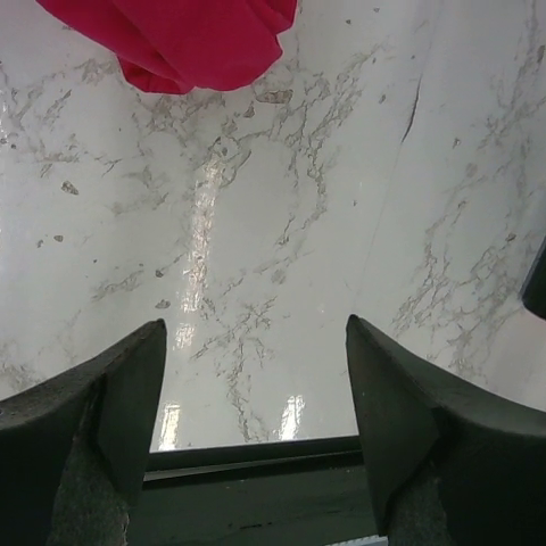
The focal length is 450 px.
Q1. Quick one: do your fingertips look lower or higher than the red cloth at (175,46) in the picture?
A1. Lower

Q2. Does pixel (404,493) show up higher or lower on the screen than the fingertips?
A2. Lower

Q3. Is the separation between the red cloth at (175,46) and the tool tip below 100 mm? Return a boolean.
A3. False

